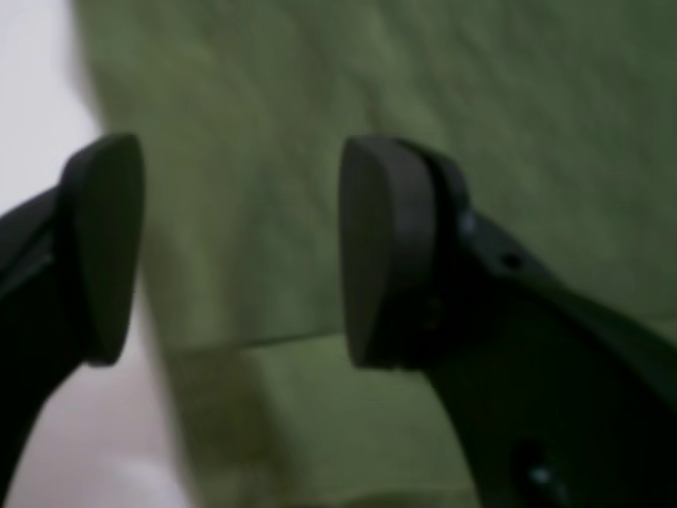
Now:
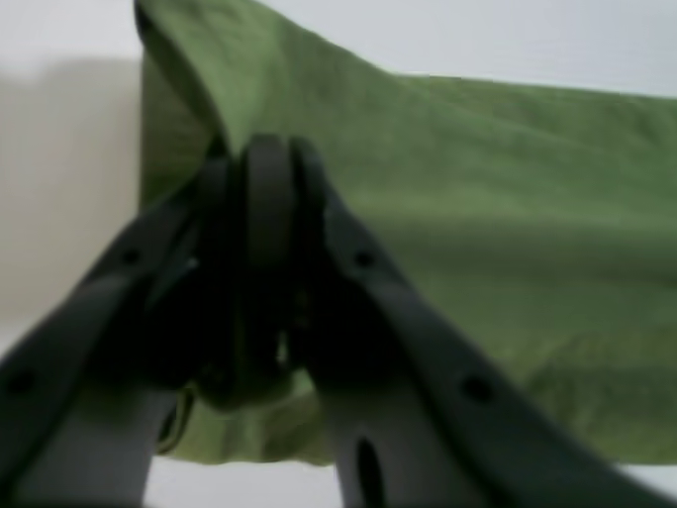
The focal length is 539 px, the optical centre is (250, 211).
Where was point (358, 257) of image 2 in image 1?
on the gripper
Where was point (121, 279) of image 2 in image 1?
on the gripper
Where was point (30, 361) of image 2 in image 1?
on the gripper
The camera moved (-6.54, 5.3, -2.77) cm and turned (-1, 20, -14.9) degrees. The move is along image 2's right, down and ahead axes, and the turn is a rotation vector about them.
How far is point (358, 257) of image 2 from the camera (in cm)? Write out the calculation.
Match in image 1: it moves with the camera, so can't triangulate
Depth ≈ 8.8 cm
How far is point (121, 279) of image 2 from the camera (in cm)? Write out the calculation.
Match in image 1: it moves with the camera, so can't triangulate
Depth ≈ 8.1 cm
